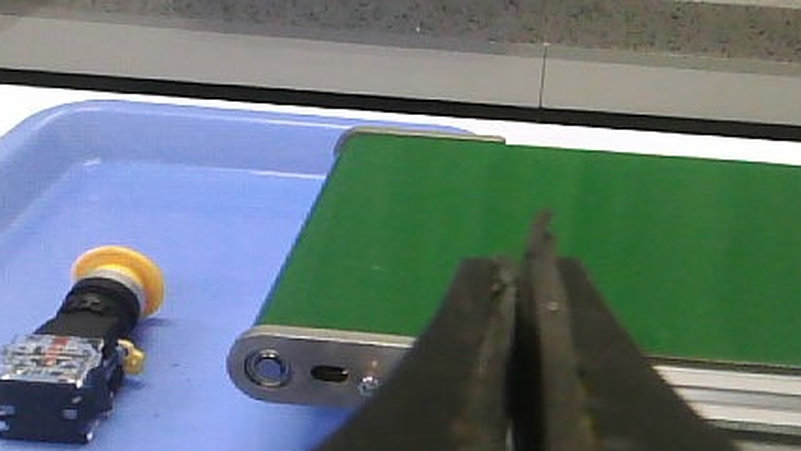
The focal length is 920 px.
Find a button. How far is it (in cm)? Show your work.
Location: (78, 335)
Opposite edges: (15, 438), (144, 255)
Apparent size = √((144 - 15)² + (438 - 255)²) = 224 px
Physical size ≈ 8.4 cm
Depth = focal length × physical size / apparent size = 920 × 8.4 / 224 = 34.5 cm
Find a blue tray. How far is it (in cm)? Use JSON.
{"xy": [32, 185], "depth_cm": 49.0}
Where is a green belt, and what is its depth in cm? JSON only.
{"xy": [766, 260], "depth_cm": 36.9}
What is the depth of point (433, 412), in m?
0.079
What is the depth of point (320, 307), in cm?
31.9
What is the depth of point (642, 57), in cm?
61.9
